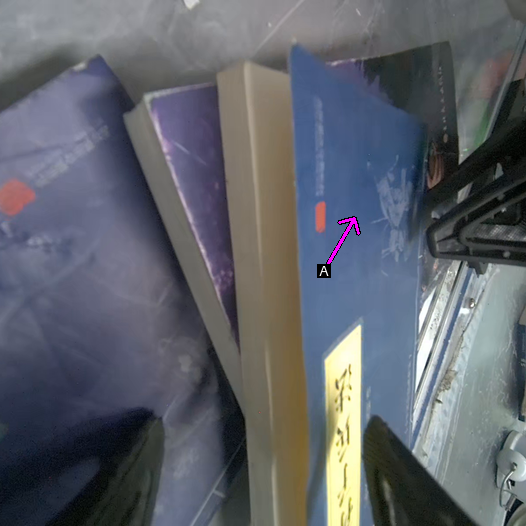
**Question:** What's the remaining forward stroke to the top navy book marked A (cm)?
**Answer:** 3.7 cm

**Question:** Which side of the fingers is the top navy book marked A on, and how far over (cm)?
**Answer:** 3.2 cm right

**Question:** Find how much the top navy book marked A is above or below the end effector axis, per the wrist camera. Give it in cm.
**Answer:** 5.5 cm up

